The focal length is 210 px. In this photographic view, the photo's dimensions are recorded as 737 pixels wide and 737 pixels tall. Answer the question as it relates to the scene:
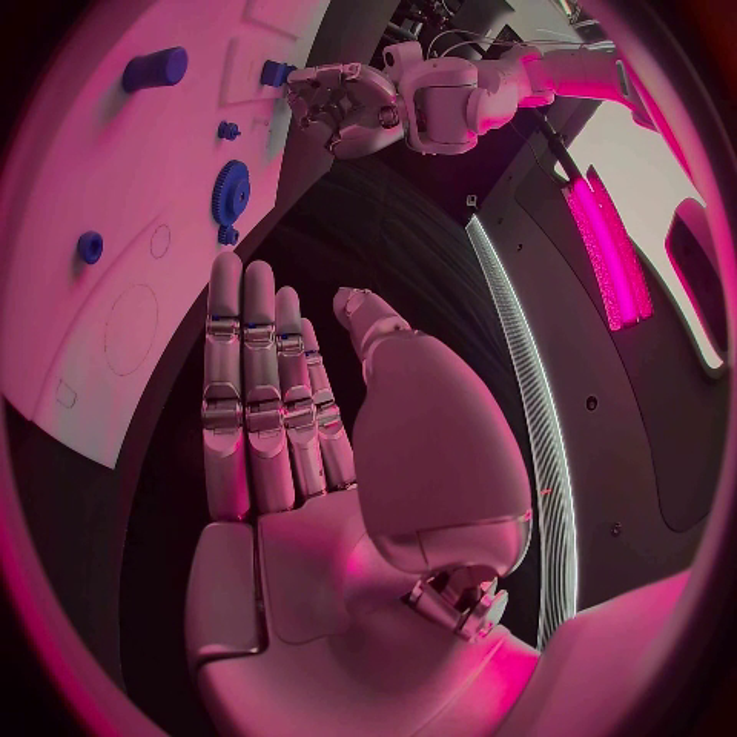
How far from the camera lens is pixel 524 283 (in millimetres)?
1343

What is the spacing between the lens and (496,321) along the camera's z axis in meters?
1.50

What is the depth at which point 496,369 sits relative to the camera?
3.884ft

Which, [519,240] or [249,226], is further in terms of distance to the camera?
[519,240]

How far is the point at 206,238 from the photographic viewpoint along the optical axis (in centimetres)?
17.8

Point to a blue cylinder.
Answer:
(154, 65)

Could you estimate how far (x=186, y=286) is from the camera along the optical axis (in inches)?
6.88

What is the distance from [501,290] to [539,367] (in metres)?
0.71

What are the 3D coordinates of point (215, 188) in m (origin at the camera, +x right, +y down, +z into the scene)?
(-0.153, -0.152, 0.152)

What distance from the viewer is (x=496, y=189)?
1.76 m

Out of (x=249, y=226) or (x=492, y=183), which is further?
(x=492, y=183)

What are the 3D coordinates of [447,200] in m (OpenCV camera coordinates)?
(1.052, -1.673, 2.115)

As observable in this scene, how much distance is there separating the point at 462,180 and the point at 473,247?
2.246 feet

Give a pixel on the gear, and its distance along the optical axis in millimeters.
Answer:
[231,188], 165 millimeters

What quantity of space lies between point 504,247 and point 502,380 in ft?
3.87

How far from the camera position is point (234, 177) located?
0.16 meters

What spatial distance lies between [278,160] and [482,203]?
2752 millimetres

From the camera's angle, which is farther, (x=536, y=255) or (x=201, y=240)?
(x=536, y=255)

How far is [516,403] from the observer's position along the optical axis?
3.835 ft
